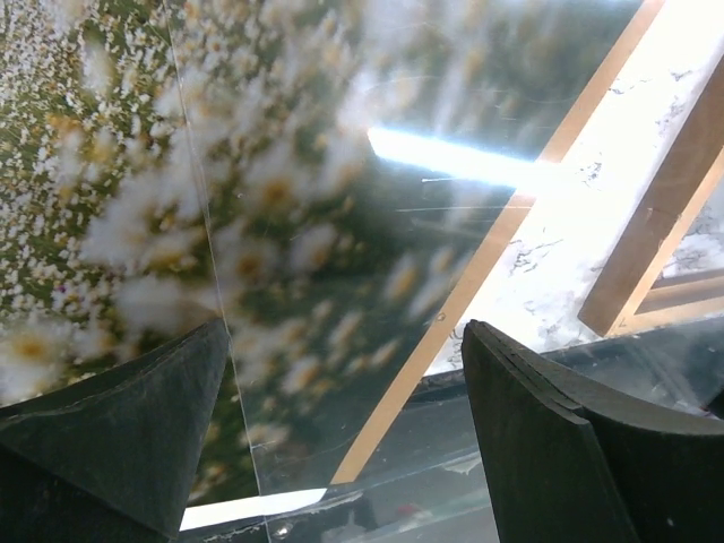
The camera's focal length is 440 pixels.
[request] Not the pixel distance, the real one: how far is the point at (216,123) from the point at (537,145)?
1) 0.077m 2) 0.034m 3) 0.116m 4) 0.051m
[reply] 3) 0.116m
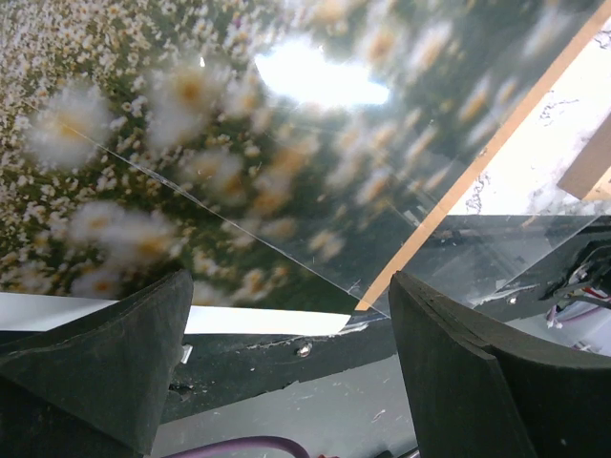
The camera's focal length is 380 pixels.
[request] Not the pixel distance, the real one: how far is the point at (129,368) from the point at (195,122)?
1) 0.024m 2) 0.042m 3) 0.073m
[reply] 3) 0.073m
